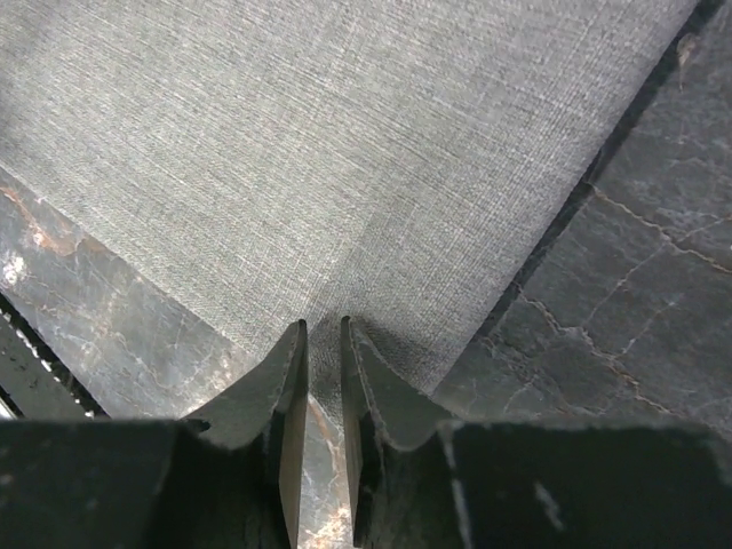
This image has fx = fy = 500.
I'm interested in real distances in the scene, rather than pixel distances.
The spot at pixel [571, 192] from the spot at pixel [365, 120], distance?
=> approx 0.057m
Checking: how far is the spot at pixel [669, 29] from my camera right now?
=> The depth is 0.111m.
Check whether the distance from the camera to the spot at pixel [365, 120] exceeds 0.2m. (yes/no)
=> No.
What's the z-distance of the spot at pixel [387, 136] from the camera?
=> About 0.136m from the camera.
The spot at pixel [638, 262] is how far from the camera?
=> Looks like 0.123m.
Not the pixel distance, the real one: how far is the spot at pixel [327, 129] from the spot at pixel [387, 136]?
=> About 0.018m, straight-line.
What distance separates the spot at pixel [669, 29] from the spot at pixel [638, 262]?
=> Roughly 0.051m in a straight line.
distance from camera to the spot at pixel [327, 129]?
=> Somewhere near 0.142m.
